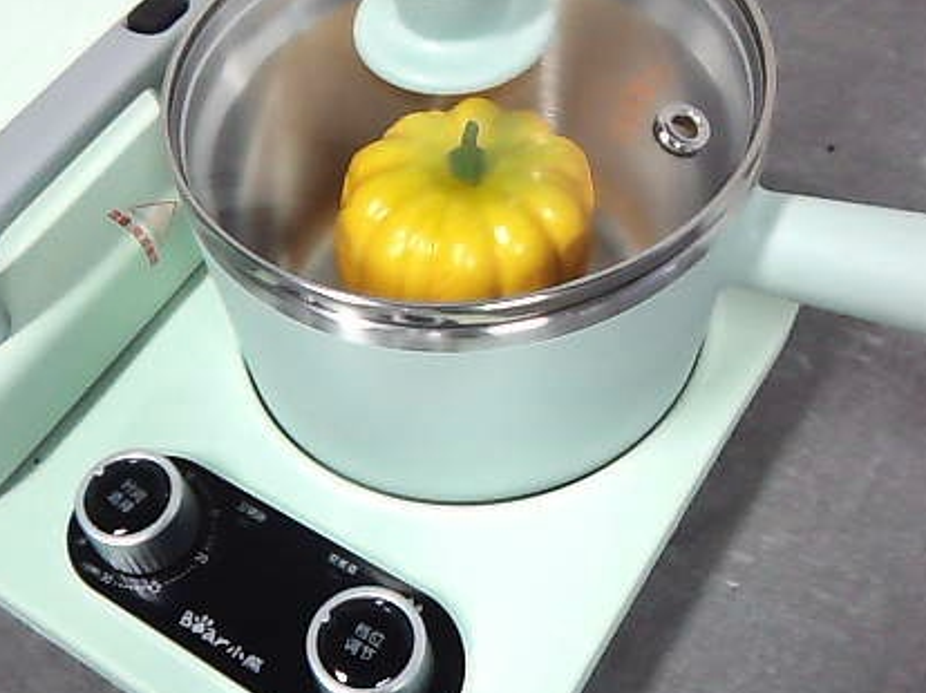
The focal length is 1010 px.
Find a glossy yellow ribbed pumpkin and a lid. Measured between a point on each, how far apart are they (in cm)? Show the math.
Glossy yellow ribbed pumpkin: at (470, 204), depth ≈ 29.2 cm
Lid: at (678, 52), depth ≈ 26.7 cm
Difference in the image plane ≈ 6.1 cm
Depth difference = 29.2 − 26.7 = 2.5 cm
Total distance = √(difference in the image plane² + depth difference²) = √(6.1² + 2.5²) = 6.6 cm
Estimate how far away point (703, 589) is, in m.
0.341
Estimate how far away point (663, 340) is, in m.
0.264
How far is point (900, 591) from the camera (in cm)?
33.2
